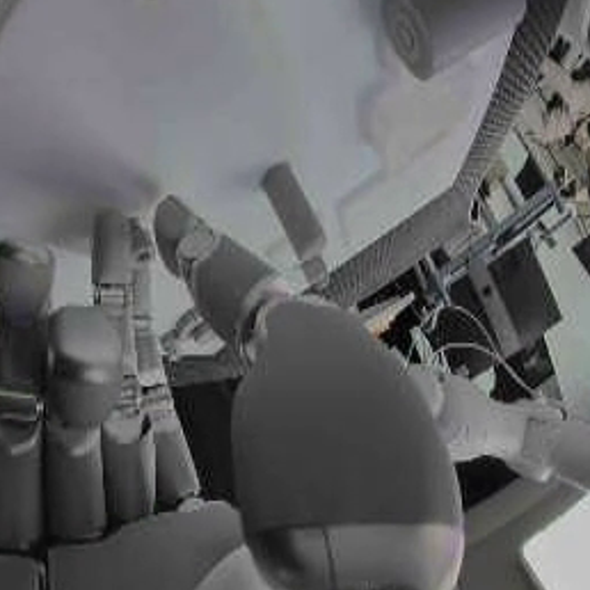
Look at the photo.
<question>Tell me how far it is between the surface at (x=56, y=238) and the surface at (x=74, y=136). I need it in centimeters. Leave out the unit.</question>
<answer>4.6</answer>
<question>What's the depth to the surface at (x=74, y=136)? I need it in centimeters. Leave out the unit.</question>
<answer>7.4</answer>
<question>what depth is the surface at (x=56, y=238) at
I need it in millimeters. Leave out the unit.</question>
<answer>100</answer>
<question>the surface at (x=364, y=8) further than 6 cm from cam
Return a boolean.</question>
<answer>true</answer>
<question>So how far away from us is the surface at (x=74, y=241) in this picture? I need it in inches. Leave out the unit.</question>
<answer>4.2</answer>
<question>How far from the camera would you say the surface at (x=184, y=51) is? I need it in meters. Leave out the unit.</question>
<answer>0.080</answer>
